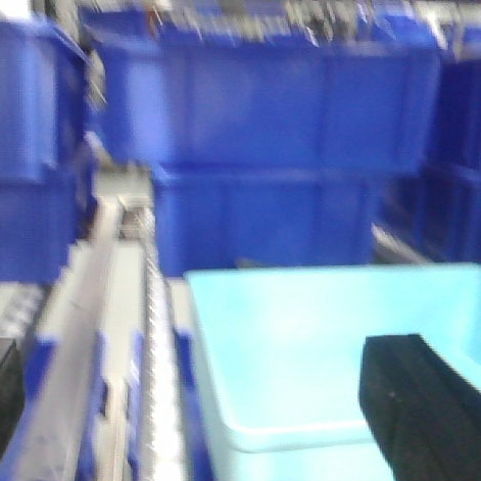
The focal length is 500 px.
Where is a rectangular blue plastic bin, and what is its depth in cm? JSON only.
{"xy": [221, 220], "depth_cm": 70.7}
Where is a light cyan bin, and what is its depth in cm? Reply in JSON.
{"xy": [282, 332], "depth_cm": 52.8}
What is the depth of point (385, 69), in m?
0.657
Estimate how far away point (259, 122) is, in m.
0.677
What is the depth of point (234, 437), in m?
0.291
